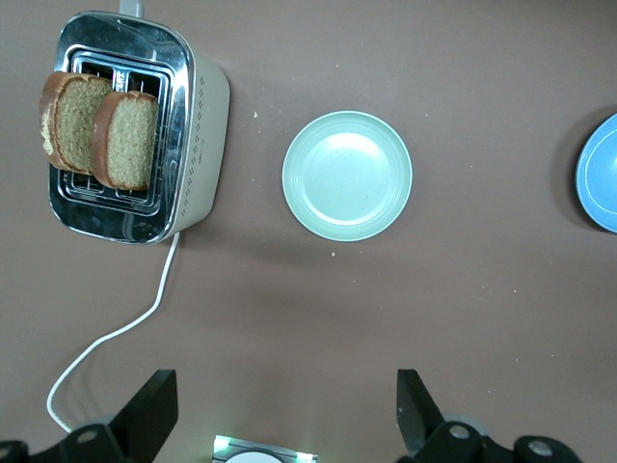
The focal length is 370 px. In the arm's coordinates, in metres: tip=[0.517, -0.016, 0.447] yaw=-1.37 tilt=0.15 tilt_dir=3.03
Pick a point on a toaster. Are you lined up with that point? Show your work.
Toaster: pixel (198, 126)
Where the gripper would land: (317, 211)
Error right in the picture ≈ -0.137 m
Error up in the picture ≈ 0.127 m
Picture right, in the arm's axes = (cos(yaw), sin(yaw)) = (cos(-1.37), sin(-1.37)) = (0.199, -0.980)
Picture up, in the arm's axes = (-sin(yaw), cos(yaw)) = (0.980, 0.199)
Move = error right · picture right + error up · picture up = -0.137 · (0.199, -0.980) + 0.127 · (0.980, 0.199) = (0.097, 0.160) m
Target = tip + move = (0.517, -0.016) + (0.097, 0.160) = (0.614, 0.144) m
Length of the move = √(0.097² + 0.160²) = 0.187 m
Lined up (within 0.02 m)? 0.187 ≥ 0.02, so no
